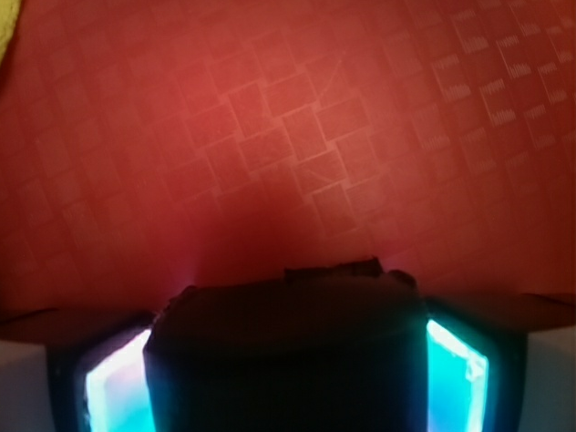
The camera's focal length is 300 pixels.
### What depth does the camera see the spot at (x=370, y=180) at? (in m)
0.07 m

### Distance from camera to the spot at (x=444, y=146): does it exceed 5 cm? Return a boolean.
true

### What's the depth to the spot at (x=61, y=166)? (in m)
0.07 m

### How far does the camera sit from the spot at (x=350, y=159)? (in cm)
7 cm

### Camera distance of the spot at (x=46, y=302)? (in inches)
3 in

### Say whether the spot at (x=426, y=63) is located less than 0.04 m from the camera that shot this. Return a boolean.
false

